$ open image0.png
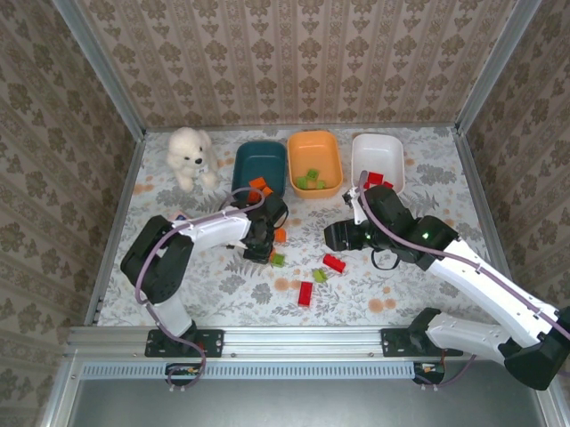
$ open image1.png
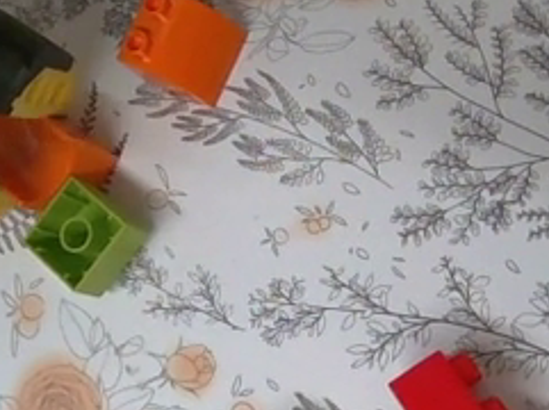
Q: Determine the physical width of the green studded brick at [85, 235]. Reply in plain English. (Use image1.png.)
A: 3.7 cm
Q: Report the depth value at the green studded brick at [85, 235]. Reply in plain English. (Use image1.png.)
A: Maybe 33.6 cm.
